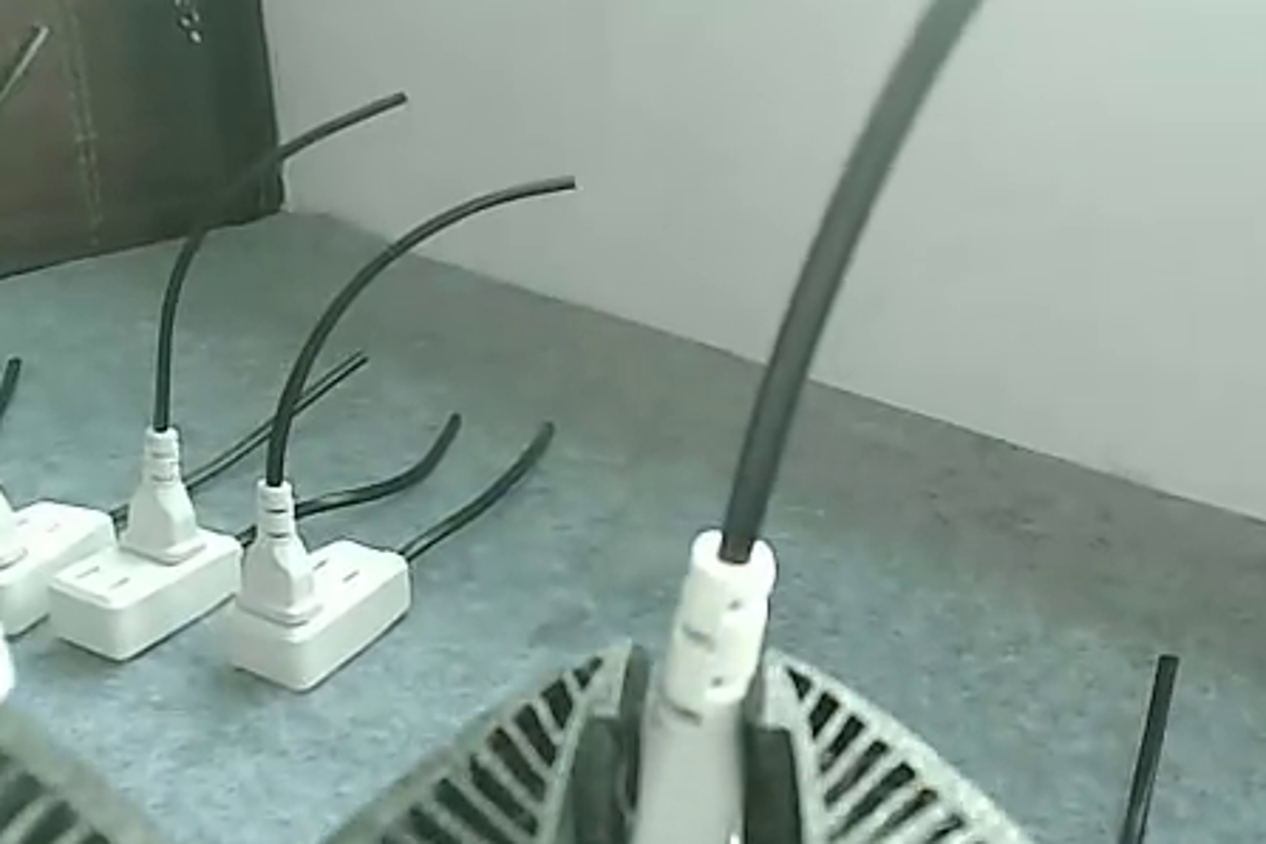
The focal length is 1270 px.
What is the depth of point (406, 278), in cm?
66.6
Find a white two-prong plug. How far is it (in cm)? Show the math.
Position in the image: (310, 610)
Opposite edges: (242, 576), (402, 615)
Apparent span = sqrt((402 - 242)**2 + (615 - 576)**2) = 165 px
Physical span ~ 5.0 cm
Distance = focal length * physical span / apparent span = 1270 * 5.0 / 165 = 38.5 cm
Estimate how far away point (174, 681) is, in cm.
36.2
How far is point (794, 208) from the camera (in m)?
0.553
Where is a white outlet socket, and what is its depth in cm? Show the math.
Position in the image: (120, 601)
Opposite edges: (128, 552), (170, 636)
Apparent span = sqrt((170 - 128)**2 + (636 - 552)**2) = 94 px
Physical span ~ 2.8 cm
Distance = focal length * physical span / apparent span = 1270 * 2.8 / 94 = 37.8 cm
